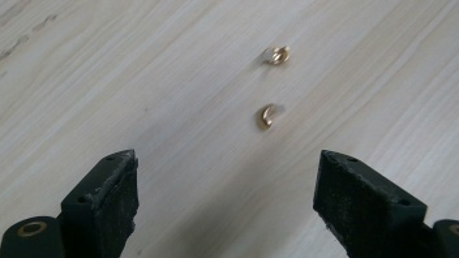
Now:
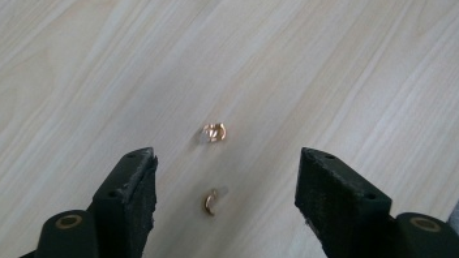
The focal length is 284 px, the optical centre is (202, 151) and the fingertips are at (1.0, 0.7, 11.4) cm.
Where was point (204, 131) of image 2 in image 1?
[267, 54]
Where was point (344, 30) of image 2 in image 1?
out of view
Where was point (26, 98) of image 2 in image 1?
[105, 9]
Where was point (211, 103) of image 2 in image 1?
[277, 32]
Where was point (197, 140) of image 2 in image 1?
[260, 61]
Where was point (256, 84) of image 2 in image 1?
[322, 19]
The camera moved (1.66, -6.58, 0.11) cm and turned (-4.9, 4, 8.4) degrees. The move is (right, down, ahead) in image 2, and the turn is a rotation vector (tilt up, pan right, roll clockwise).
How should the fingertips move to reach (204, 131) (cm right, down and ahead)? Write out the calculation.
In image 1: (267, 54)
Lens distortion: small
Corrected for the turn = (267, 54) rotated by (4.9, -4, -8.4) degrees = (231, 20)
Disparity in y = 20 - 131 = -111 px
Pixels from centre = 20 - 151 = -131 px
Depth = (focal length · move down - pixels from centre · move ahead) / disparity = (284 · (-6.58) - (-131) · 0.11) / (-111) = (-1868.72 - (-14.41)) / (-111) = -1854.31 / (-111) = 16.7 cm
Right of the camera = (x - centre x) · depth / focal length = (204 - 202) · 16.7 / 284 = 0.1 cm
Down from the camera = (y - centre y) · depth / focal length = (131 - 151) · 16.7 / 284 = -1.2 cm
Offset = (right, down, depth) - fingertips = (0.1, -1.2, 16.7) - (1.0, 0.7, 11.4) = (-0.9, -1.9, 5.3) cm
Between the fingers? no
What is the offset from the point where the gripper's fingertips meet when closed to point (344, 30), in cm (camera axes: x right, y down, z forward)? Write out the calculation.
In image 1: out of view, so can't triangulate
Depth ≈ 17.7 cm
Right of the camera ≈ 9.0 cm
Down from the camera ≈ -7.6 cm
Offset = (right, down, depth) - fingertips = (9.0, -7.6, 17.7) - (1.0, 0.7, 11.4) = (8.0, -8.3, 6.3) cm
Between the fingers? no
